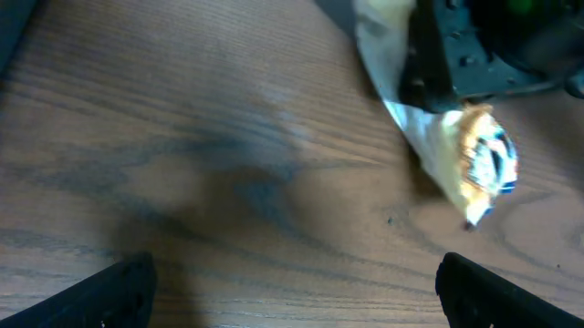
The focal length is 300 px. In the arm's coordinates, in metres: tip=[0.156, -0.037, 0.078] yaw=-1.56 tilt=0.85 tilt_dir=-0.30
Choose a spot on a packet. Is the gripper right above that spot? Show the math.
Packet: pixel (465, 151)
Spot straight below the gripper: (244, 269)
Error right in the image ≈ 0.140 m
Error up in the image ≈ 0.076 m
Image right, in the arm's axes = (cos(yaw), sin(yaw)) = (cos(-1.56), sin(-1.56)) = (0.011, -1.000)
Image up, in the arm's axes = (-sin(yaw), cos(yaw)) = (1.000, 0.011)
Move = error right · image right + error up · image up = 0.140 · (0.011, -1.000) + 0.076 · (1.000, 0.011) = (0.078, -0.139) m
Target = tip + move = (0.156, -0.037) + (0.078, -0.139) = (0.234, -0.176) m
Distance to move = √(0.078² + (-0.139)²) = 0.159 m
Lined up (within 0.02 m)? 0.159 ≥ 0.02, so no
